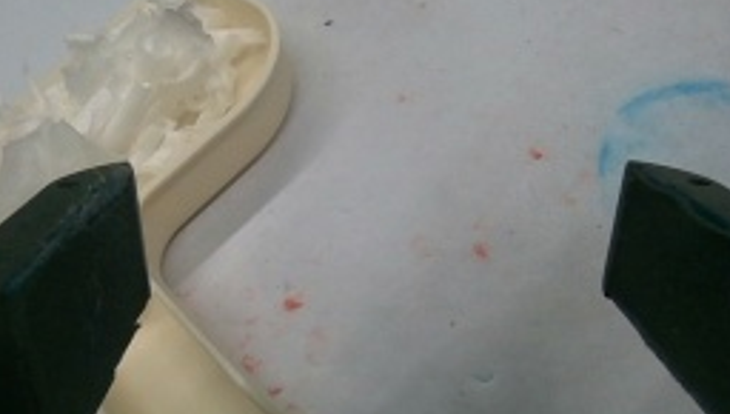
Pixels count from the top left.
distance from the spot at pixel (49, 258) to the scraps at pixel (84, 112)? A rough figure will do.
Answer: Approximately 4 in.
Order the scraps at pixel (84, 112) and the spot at pixel (49, 258) by distance to the camera: which is closest?
Answer: The spot at pixel (49, 258).
Tell me the distance from the camera to the spot at pixel (523, 192). A rough figure will do.
Answer: Approximately 6 in.
I'm trying to tell which is farther from the camera, the spot at pixel (286, 324) or the spot at pixel (469, 7).
Answer: The spot at pixel (469, 7).
For this image, determine the depth of the spot at pixel (520, 266). A rough figure will do.
Answer: Approximately 5 in.
From where this photo was taken, how far away is the spot at pixel (568, 27)? A rough figure will do.
Answer: Approximately 7 in.
Please report the distance between the lens and the spot at pixel (446, 132). A rough figure will do.
Answer: Approximately 6 in.
